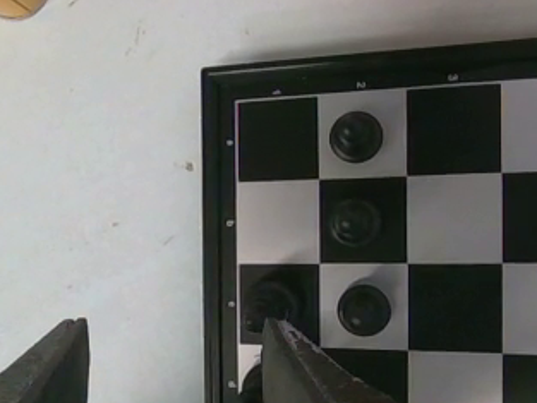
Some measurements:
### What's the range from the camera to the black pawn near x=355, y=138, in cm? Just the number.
26.8

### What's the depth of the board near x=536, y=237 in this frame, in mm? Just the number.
256

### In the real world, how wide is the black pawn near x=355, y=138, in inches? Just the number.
0.8

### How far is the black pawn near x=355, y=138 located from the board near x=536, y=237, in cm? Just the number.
7.9

